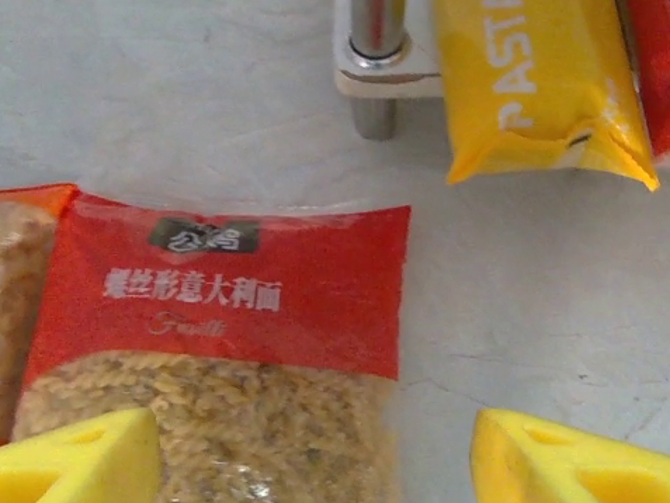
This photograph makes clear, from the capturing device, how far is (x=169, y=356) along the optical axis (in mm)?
220

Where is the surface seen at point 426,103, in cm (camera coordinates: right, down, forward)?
(5.3, -8.6, 32.0)

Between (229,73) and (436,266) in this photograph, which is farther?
(229,73)

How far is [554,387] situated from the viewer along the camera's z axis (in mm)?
255

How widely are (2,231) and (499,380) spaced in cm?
23.8

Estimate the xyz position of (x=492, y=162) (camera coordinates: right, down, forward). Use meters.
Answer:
(0.061, -0.035, 0.216)

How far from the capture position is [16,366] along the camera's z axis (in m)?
0.239

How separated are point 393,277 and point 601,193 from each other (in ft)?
0.415

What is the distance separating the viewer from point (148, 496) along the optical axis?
3.49 inches

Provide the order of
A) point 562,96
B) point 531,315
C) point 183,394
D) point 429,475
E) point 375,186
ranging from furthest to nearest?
point 375,186 > point 531,315 > point 429,475 > point 183,394 > point 562,96

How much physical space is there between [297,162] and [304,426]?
14.5 centimetres

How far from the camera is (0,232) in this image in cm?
24.4

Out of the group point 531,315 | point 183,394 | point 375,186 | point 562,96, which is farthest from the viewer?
point 375,186

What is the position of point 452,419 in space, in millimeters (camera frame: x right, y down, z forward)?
(53, 75, 252)

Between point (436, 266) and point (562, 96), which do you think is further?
point (436, 266)

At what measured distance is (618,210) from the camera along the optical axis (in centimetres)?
28.8

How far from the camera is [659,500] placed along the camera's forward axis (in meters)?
0.070

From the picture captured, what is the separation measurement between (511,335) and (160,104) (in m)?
0.238

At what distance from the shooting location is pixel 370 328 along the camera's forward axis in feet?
0.780

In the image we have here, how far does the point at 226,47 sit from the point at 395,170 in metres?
0.140

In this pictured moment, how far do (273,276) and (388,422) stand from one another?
84 mm

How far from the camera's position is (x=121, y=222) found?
24.7cm

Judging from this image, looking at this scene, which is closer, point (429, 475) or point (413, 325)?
point (429, 475)
